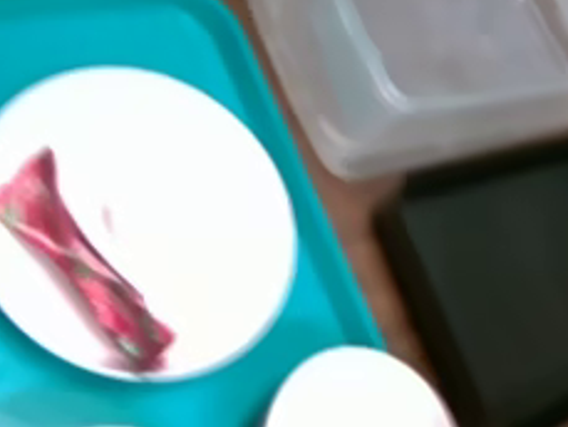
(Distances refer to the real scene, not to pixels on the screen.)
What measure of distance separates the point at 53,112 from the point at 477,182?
317 mm

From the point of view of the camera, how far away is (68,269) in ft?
1.399

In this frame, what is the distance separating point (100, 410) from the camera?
430 millimetres

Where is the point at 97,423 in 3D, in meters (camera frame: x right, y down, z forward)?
(-0.095, 0.107, 0.427)

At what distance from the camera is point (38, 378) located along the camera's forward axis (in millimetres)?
424

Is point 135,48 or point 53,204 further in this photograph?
point 135,48

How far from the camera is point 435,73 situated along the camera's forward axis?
2.082ft

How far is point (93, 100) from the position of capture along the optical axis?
0.479m

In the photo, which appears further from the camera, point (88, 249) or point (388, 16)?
point (388, 16)

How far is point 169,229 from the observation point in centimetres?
48.3

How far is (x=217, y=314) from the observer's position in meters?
0.474

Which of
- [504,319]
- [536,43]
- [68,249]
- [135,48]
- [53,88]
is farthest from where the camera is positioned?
[536,43]

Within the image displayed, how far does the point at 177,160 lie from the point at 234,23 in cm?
11.2

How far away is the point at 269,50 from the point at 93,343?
247mm

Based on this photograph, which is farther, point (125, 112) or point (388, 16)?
point (388, 16)

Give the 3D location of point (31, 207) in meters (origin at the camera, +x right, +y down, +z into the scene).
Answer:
(-0.133, -0.004, 0.435)

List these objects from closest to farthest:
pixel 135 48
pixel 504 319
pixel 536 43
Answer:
pixel 135 48 → pixel 504 319 → pixel 536 43

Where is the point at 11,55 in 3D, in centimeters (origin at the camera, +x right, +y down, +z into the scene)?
(-16.2, -9.4, 48.5)

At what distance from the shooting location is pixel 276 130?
1.769 ft

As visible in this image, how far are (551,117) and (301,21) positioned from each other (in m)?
0.219

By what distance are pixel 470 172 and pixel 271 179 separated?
0.545 feet

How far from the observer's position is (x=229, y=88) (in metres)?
0.546

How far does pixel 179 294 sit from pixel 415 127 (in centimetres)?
18.2
